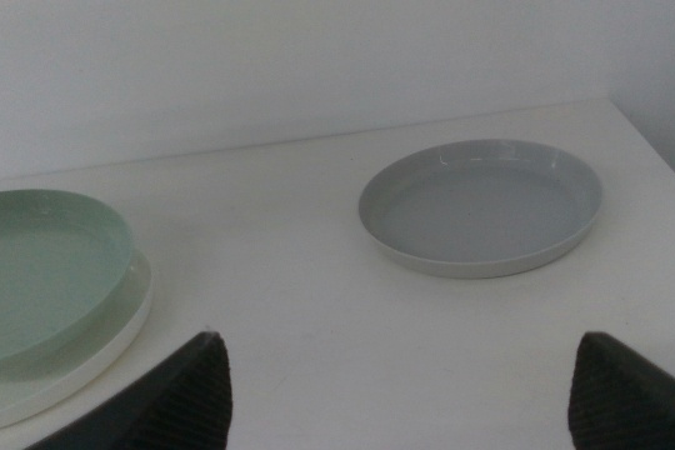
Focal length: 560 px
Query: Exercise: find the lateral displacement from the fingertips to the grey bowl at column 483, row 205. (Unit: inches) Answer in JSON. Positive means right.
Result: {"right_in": 3.2}
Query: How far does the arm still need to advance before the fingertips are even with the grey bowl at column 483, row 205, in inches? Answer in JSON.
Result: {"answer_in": 13.0}
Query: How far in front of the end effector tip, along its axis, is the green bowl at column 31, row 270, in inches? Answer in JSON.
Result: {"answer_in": 12.3}
